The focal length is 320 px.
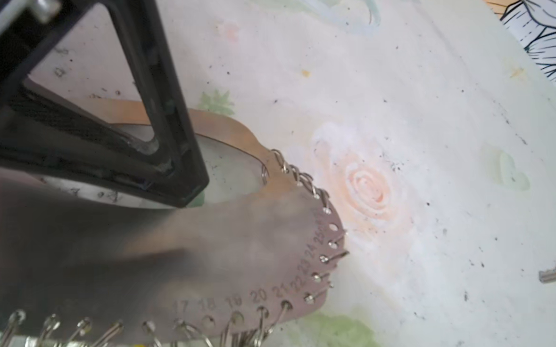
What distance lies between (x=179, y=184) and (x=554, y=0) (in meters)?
0.50

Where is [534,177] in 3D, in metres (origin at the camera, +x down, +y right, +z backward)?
(0.004, 0.214, -0.321)

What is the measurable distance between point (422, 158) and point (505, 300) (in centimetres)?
10.2

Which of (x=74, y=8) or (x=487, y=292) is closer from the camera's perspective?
(x=74, y=8)

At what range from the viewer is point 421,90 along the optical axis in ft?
0.98

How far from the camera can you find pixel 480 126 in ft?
1.04

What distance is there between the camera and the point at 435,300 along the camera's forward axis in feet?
0.69

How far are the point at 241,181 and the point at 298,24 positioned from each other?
0.471 feet

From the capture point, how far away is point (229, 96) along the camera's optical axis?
0.653ft

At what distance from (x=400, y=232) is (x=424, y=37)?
0.658 ft

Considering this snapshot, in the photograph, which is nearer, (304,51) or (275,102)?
(275,102)

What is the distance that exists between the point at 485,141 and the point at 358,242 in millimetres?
178

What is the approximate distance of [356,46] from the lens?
28.2cm

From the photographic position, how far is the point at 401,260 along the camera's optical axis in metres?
0.21

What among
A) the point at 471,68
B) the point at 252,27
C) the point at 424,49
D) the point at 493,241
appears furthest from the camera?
the point at 471,68

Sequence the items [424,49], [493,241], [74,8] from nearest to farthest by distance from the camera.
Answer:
1. [74,8]
2. [493,241]
3. [424,49]

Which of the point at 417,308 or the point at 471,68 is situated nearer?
the point at 417,308

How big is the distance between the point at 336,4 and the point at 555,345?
283 mm

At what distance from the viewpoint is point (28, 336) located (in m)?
0.08

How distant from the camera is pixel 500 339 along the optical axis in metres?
0.22

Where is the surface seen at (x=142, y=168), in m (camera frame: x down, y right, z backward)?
(-0.001, -0.042, -0.092)

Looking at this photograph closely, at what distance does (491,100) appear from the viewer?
343 mm

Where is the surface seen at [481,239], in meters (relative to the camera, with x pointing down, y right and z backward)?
(0.045, 0.140, -0.255)
